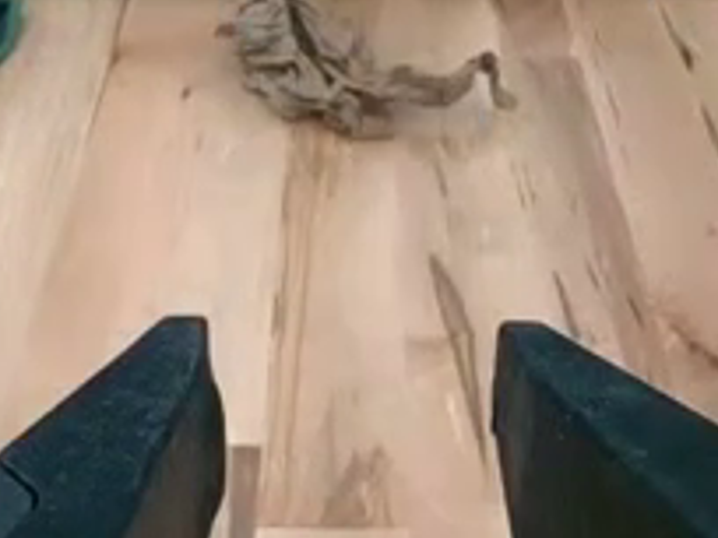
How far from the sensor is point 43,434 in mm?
79

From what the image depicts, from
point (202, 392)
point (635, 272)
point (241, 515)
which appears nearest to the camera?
point (202, 392)

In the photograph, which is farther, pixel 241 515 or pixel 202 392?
pixel 241 515

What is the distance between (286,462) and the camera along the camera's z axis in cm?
36.3

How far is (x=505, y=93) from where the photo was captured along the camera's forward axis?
1.698ft

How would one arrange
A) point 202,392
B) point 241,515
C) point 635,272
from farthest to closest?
point 635,272
point 241,515
point 202,392

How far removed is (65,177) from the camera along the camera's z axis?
1.555ft

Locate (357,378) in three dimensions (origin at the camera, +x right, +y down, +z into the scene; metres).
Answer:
(-0.002, 0.036, 0.390)

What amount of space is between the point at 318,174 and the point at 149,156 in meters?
0.074

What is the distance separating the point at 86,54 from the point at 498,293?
0.251 meters

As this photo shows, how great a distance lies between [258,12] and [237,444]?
251mm

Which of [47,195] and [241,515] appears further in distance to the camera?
[47,195]

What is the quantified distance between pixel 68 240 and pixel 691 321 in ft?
0.769

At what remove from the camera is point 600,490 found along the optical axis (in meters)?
0.084

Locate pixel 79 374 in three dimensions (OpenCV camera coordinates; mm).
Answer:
(-97, 36, 390)

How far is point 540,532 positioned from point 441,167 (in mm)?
389

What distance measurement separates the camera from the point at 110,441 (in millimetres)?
79

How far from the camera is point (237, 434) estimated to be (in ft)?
1.216

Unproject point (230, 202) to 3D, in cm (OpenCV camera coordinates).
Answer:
(-5.3, -2.8, 46.1)

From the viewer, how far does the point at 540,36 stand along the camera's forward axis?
560mm

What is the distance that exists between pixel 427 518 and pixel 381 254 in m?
0.120

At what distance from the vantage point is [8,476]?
0.073 metres
